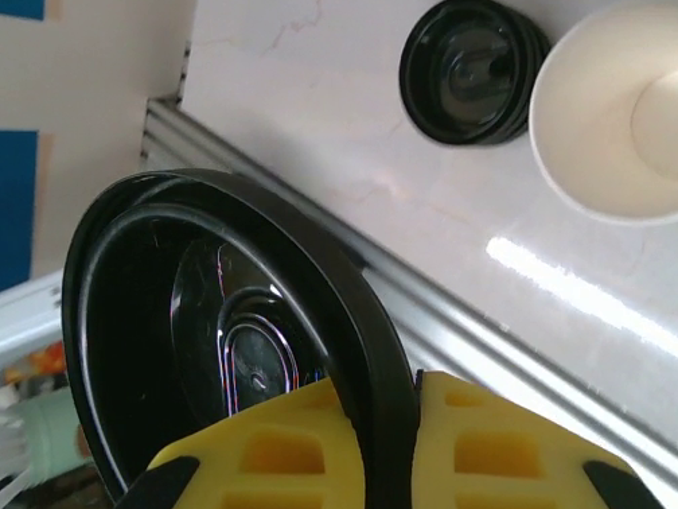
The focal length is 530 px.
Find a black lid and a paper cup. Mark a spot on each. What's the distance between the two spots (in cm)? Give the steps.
Black lid: pixel (472, 54), depth ~ 32.4 cm
Paper cup: pixel (649, 115), depth ~ 30.0 cm
Gap across the image ~ 10.5 cm
Depth gap = 32.4 - 30.0 = 2.4 cm
Total distance = sqrt(gap across the image**2 + depth gap**2) = sqrt(10.5**2 + 2.4**2) = 10.8 cm
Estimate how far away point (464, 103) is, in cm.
33.2
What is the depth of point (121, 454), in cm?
11.7
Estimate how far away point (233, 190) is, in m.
0.078
